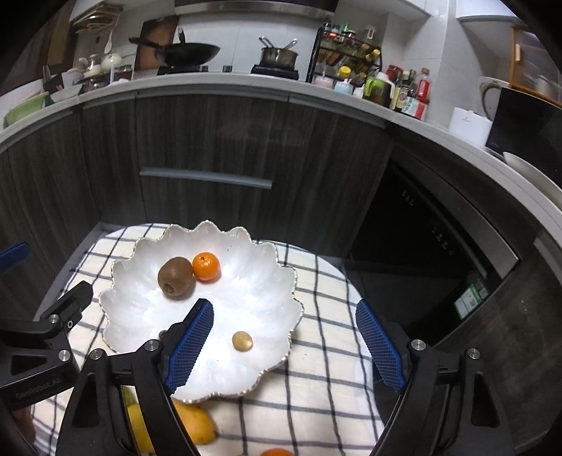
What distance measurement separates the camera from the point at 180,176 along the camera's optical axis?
2.531 ft

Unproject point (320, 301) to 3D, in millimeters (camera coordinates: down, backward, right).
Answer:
(105, -366, 63)

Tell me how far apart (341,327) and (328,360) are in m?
0.07

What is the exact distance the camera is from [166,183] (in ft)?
2.59

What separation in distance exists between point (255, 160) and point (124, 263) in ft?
1.97

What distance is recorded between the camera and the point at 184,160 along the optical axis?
735mm

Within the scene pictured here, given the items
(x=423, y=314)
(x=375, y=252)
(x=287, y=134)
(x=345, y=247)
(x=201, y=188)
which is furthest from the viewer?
(x=345, y=247)

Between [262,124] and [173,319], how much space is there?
0.65 m

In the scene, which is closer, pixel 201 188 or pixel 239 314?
pixel 239 314

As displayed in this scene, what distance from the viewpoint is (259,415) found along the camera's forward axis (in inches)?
8.15

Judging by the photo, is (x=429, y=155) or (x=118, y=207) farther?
(x=118, y=207)

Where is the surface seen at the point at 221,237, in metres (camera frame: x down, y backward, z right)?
(-0.007, -0.368, -0.111)

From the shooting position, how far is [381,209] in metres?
0.73

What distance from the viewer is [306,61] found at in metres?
0.89

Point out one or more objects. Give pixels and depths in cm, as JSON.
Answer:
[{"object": "small tan fruit", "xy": [241, 341], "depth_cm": 25.9}]

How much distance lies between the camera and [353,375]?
26.7 centimetres

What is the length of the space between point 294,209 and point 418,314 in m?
0.61

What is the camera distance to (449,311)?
0.35 metres
